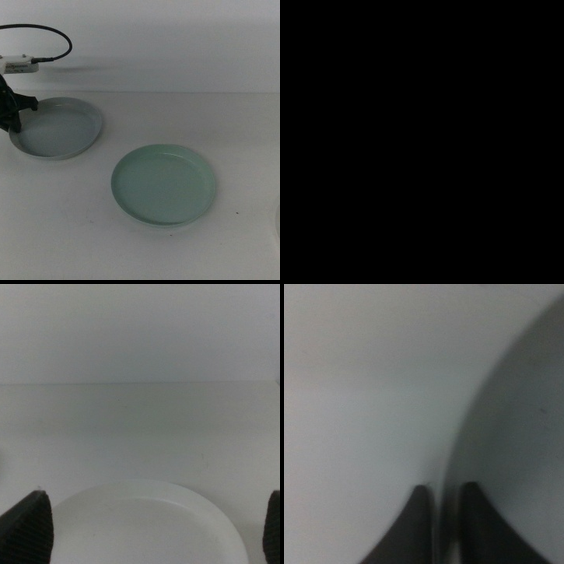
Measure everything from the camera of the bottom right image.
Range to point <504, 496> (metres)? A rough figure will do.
0.12 metres.

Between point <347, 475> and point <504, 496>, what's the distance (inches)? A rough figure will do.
I'd say 2 inches.

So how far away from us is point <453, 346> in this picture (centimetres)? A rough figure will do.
Depth: 12 centimetres.

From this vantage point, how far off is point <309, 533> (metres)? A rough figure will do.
Looks like 0.13 metres.

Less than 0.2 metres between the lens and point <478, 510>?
Yep.

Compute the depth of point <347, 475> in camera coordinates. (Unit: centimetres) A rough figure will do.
13 centimetres or so.

